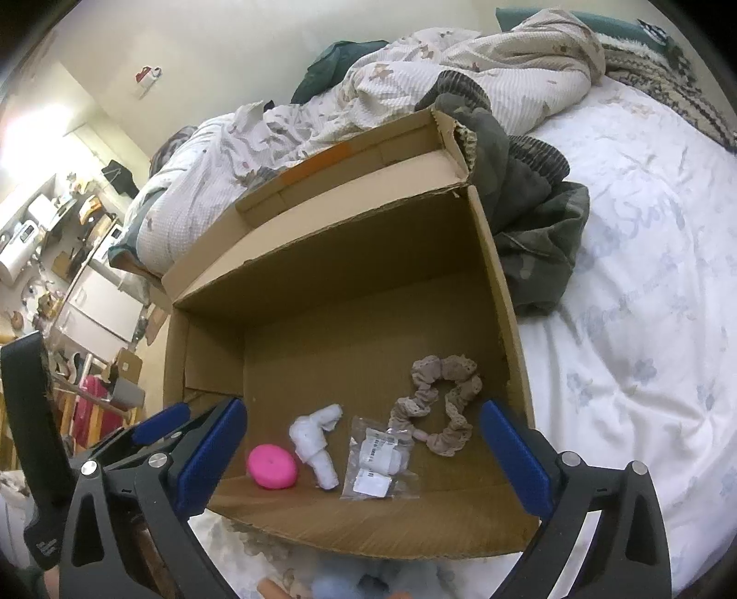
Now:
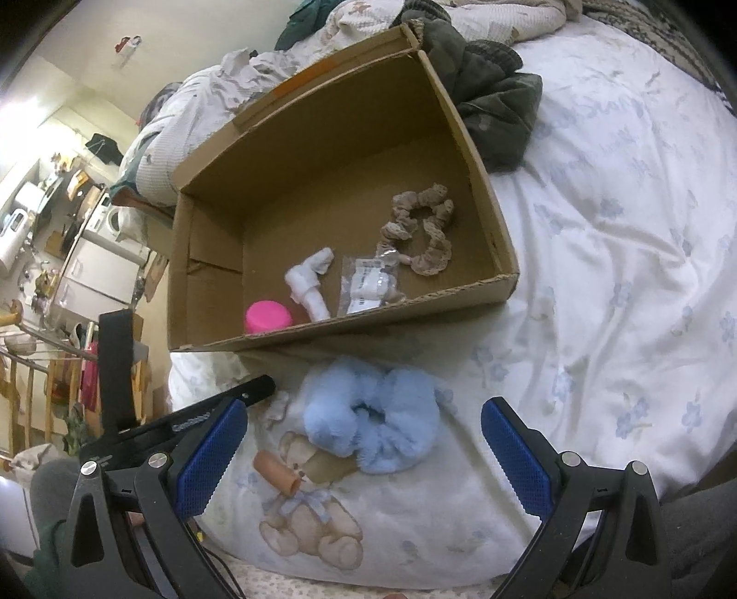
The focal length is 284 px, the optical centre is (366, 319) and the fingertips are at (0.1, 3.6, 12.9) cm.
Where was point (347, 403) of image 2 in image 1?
[353, 587]
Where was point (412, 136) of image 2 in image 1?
[442, 271]
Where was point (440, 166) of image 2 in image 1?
[471, 318]
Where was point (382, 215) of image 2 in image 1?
[399, 375]
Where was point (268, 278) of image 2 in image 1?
[270, 412]
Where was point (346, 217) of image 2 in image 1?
[358, 368]
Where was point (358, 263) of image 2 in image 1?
[369, 432]
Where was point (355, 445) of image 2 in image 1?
out of view
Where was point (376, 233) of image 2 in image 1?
[391, 396]
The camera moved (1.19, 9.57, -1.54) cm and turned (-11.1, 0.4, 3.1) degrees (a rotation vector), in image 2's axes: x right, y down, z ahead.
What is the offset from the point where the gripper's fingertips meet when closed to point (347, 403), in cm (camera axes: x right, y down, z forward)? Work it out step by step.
Same point in image 1: (353, 587)
Lens distortion: too large to triangulate
Estimated depth ~ 17.6 cm
Right of the camera = (x - centre x) * depth / focal length = (347 - 366) * 17.6 / 284 = -1.2 cm
Down from the camera = (y - centre y) * depth / focal length = (403 - 319) * 17.6 / 284 = 5.2 cm
Offset = (right, down, depth) - fingertips = (-1.2, 5.2, 17.6) - (0.1, 3.6, 12.9) = (-1.3, 1.6, 4.7) cm
Between the fingers? no
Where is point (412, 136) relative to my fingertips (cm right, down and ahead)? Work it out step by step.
Same point in image 1: (442, 271)
Lens distortion: too large to triangulate
Estimated depth ~ 23.4 cm
Right of the camera ~ 4.5 cm
Down from the camera ~ -17.9 cm
Offset = (right, down, depth) - fingertips = (4.5, -17.9, 23.4) - (0.1, 3.6, 12.9) = (4.4, -21.5, 10.5) cm
Between the fingers? no
